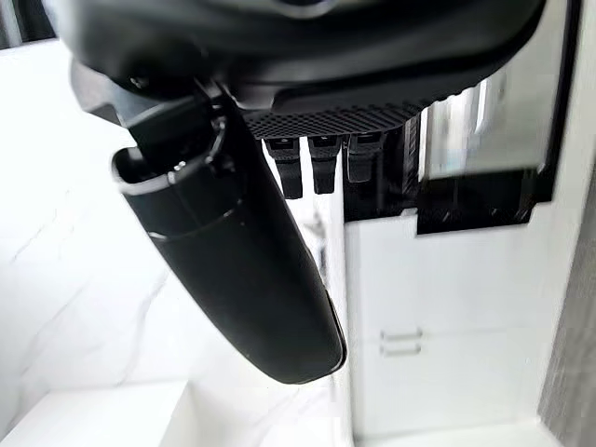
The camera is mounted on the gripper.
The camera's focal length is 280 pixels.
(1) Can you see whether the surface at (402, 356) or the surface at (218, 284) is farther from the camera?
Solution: the surface at (402, 356)
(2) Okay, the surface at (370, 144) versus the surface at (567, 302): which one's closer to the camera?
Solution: the surface at (370, 144)
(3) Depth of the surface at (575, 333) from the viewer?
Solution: 35.2 in
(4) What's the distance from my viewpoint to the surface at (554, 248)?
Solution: 34.0 in
